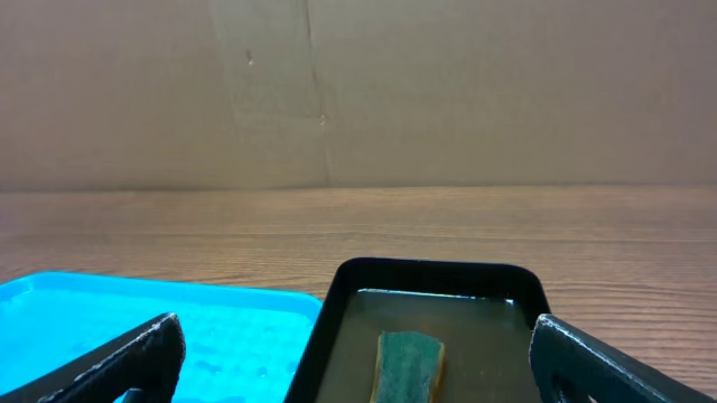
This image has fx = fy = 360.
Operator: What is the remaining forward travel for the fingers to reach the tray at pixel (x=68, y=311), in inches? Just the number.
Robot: 9.3
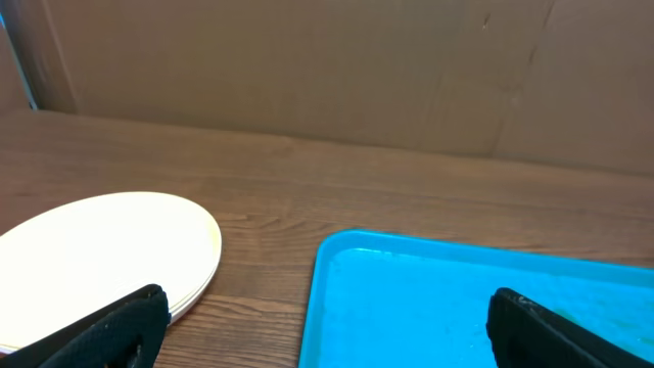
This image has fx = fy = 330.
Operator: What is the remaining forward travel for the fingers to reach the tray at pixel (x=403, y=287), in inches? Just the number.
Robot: 6.9
